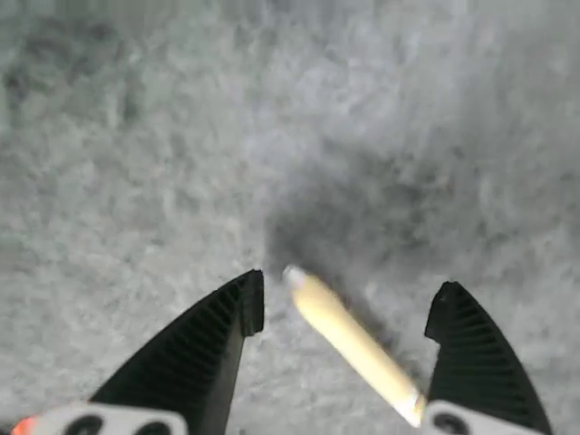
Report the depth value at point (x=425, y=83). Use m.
approximately 0.094 m
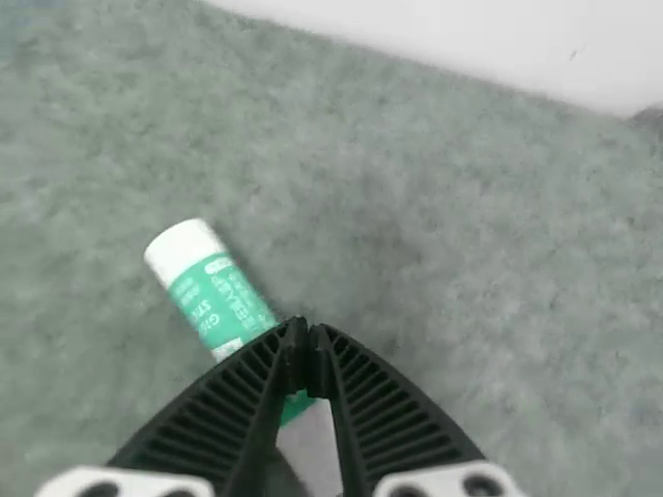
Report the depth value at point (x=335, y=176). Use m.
approximately 0.181 m
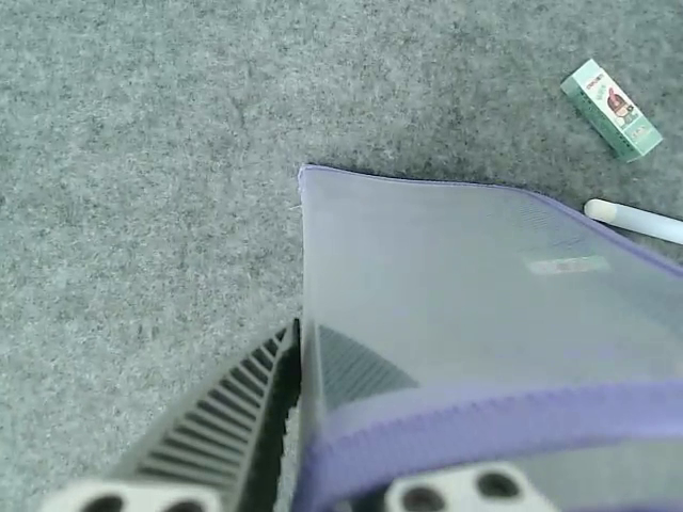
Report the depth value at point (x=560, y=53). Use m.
approximately 0.278 m
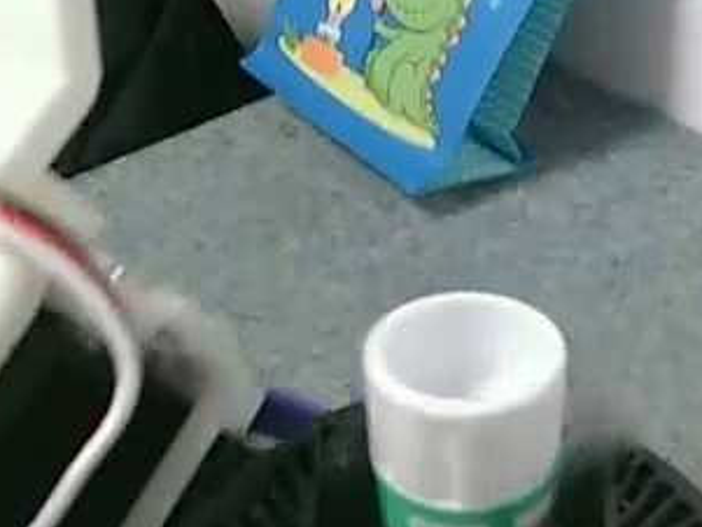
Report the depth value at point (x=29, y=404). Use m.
approximately 0.169 m
